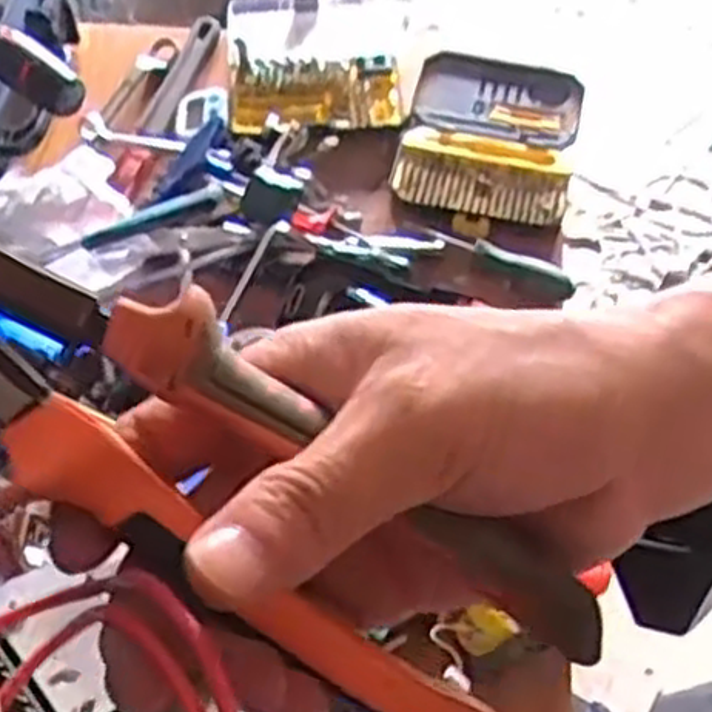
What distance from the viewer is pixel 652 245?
7.015 ft

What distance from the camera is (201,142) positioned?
1128 millimetres

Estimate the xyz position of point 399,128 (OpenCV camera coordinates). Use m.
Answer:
(0.051, -0.258, 1.165)

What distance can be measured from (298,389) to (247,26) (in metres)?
1.096

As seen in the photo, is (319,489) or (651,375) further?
(651,375)

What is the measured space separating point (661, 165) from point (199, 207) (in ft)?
4.950

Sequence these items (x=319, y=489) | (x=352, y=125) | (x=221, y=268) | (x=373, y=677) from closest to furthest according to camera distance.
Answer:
(x=319, y=489) → (x=373, y=677) → (x=221, y=268) → (x=352, y=125)

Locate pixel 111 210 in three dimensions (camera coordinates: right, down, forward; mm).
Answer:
(-257, -153, 1080)

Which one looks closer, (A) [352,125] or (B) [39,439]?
(B) [39,439]

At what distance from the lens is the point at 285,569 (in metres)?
0.187

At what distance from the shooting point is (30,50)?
1042 mm

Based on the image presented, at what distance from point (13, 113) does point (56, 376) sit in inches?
12.95

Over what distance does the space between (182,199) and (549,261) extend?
386mm

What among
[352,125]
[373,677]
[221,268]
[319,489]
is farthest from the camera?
[352,125]

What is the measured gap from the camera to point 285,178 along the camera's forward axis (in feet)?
3.566

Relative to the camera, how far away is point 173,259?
1041 mm

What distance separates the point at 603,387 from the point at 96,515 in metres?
0.110

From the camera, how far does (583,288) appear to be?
2042 mm

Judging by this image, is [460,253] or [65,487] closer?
[65,487]

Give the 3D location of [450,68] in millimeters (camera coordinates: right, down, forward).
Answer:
(111, -333, 1192)

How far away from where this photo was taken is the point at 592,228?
215.7 cm

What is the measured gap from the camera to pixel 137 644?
0.200 metres

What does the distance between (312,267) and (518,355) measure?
32.91 inches
